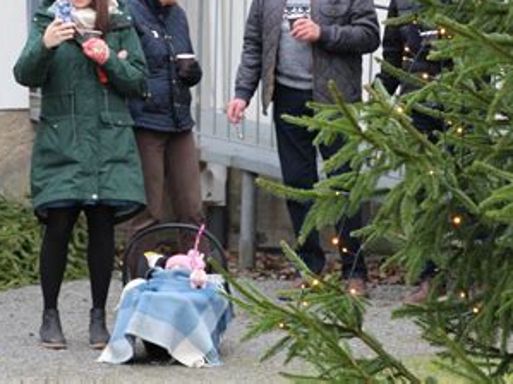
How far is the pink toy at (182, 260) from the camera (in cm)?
1679.7
